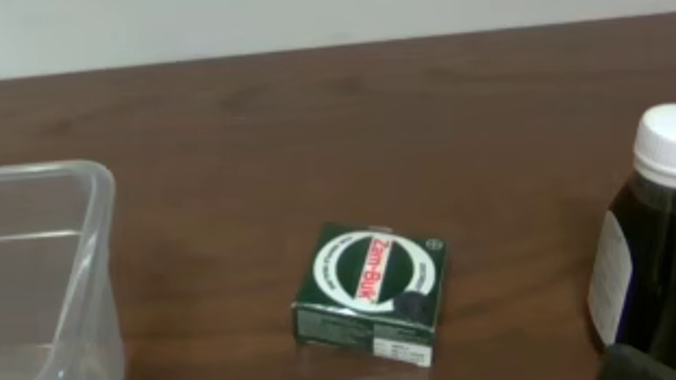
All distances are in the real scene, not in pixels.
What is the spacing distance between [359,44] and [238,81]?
11.9 cm

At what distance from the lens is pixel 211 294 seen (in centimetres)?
35.8

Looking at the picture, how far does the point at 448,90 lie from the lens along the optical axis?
0.533m

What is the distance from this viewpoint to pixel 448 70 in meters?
0.561

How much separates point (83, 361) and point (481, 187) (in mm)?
273

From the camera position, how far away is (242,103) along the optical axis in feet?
1.723

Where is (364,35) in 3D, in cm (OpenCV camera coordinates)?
(2.1, -13.3, 60.9)

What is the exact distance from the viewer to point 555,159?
1.493ft

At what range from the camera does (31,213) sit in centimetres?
28.3

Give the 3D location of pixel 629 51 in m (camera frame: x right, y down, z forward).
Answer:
(0.226, -0.110, 0.582)

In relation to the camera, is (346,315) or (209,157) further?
(209,157)

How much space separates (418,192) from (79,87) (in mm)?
301

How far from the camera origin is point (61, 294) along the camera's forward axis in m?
0.311

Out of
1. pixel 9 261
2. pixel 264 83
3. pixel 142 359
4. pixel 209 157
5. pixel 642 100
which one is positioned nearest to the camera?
pixel 9 261

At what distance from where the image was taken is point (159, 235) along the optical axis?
396mm

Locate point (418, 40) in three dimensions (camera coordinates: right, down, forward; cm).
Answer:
(6.7, -12.9, 61.1)

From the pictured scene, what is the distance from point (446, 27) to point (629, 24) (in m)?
0.153

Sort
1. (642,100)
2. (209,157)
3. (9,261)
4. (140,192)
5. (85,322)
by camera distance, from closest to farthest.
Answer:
1. (85,322)
2. (9,261)
3. (140,192)
4. (209,157)
5. (642,100)

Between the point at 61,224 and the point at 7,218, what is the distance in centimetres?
2.3

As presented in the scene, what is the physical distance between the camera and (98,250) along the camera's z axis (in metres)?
0.243

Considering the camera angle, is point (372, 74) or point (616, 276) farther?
point (372, 74)

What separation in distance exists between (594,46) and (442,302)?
332 millimetres

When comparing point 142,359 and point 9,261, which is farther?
point 142,359
